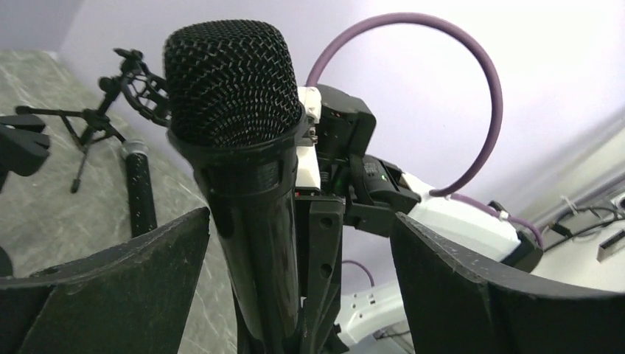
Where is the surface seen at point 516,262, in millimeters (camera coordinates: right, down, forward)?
(255, 104, 393)

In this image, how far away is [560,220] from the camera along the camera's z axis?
0.638 meters

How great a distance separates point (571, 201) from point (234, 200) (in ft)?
2.537

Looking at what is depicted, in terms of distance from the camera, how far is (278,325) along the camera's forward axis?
17.4 cm

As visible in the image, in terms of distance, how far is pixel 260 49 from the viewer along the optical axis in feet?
0.331

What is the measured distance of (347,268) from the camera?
81.8 centimetres

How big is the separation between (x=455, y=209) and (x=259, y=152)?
325 mm

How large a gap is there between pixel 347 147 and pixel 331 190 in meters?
0.043

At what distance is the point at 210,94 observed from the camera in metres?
0.100

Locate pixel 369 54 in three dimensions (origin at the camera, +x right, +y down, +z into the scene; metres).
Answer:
(0.115, -0.247, 0.632)

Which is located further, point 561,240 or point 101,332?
point 561,240

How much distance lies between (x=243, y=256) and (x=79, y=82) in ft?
2.463

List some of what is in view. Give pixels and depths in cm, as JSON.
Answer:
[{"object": "silver-headed microphone", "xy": [140, 187], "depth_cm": 56.4}]

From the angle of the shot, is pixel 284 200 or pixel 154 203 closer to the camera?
pixel 284 200

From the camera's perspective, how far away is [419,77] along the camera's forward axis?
25.08 inches

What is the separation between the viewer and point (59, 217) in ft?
1.488

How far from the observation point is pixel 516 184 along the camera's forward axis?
707 mm

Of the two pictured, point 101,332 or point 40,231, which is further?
point 40,231
